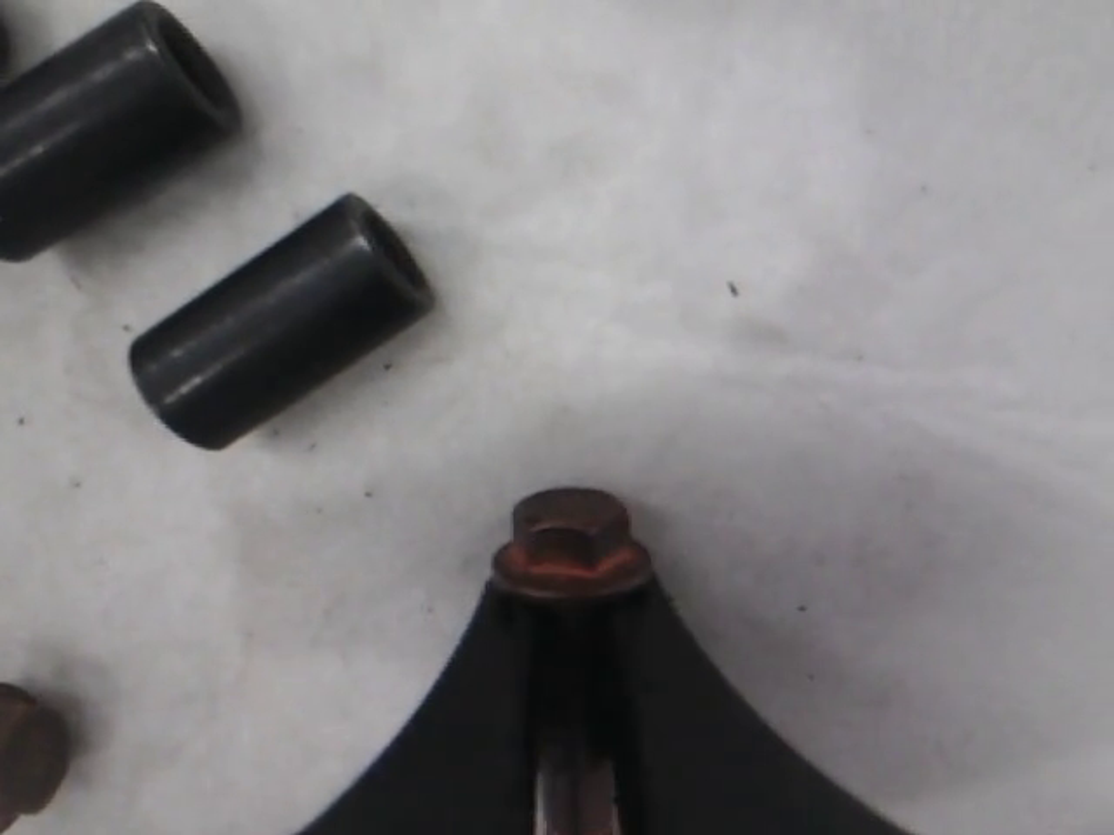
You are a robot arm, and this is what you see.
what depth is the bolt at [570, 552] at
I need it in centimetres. 10.2
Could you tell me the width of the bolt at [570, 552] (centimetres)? 1.6
